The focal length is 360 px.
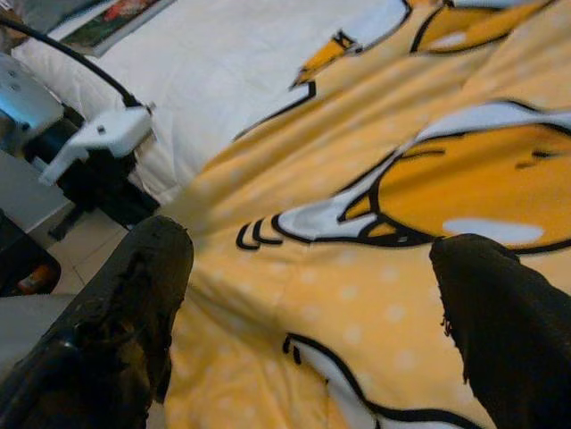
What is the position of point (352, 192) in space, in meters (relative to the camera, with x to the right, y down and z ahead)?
(0.050, -0.015, 0.266)

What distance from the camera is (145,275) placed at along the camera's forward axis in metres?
0.073

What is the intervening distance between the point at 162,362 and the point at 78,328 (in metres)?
0.024

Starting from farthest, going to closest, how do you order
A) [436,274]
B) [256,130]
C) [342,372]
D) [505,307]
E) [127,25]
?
[127,25] → [256,130] → [342,372] → [436,274] → [505,307]

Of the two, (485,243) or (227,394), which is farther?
(227,394)

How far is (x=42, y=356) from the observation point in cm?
5.3

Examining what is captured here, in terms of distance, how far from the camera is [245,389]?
295mm

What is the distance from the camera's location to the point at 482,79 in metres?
0.288

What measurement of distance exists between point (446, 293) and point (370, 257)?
0.138 meters

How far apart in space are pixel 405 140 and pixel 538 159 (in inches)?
3.43

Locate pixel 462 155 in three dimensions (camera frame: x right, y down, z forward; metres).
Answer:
(0.119, -0.038, 0.242)

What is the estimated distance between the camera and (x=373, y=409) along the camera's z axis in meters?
0.196

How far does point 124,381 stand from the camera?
6.2 cm

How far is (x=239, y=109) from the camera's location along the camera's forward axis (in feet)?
1.302

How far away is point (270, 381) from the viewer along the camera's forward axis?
0.285 m

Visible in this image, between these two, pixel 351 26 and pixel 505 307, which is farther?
pixel 351 26

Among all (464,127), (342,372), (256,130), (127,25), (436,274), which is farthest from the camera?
(127,25)

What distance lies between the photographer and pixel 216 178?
0.325 meters

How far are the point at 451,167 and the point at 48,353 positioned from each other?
0.800 ft

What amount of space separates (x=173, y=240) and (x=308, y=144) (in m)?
0.235

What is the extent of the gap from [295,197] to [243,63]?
9.91 inches

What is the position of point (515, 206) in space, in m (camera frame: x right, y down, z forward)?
(0.134, -0.004, 0.210)

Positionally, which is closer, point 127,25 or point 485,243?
point 485,243
